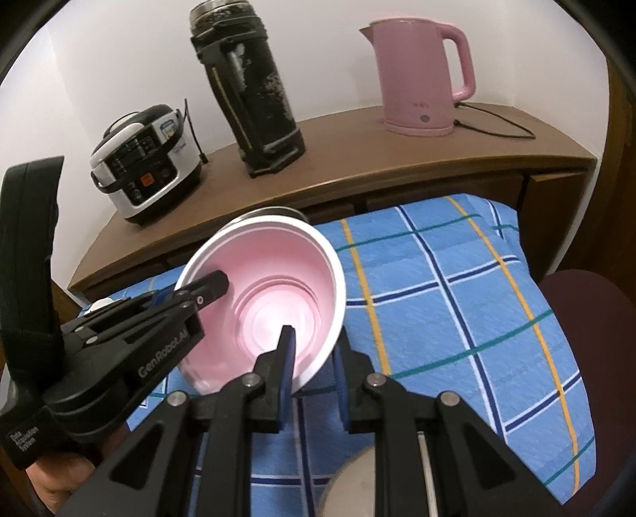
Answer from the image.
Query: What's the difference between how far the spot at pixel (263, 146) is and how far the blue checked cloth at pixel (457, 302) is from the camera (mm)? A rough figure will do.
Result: 133 millimeters
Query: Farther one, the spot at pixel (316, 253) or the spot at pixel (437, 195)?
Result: the spot at pixel (437, 195)
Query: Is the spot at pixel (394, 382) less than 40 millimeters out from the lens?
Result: no
